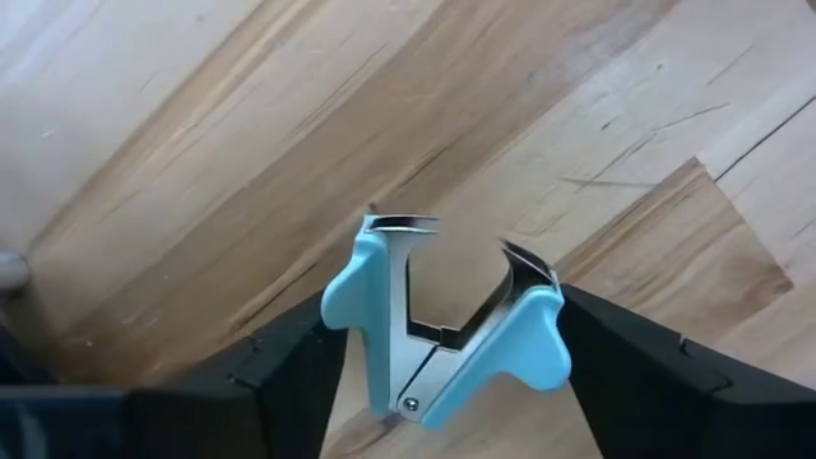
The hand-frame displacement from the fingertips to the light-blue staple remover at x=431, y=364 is 0.2 in to the left, 0.0 in down and 0.9 in back.
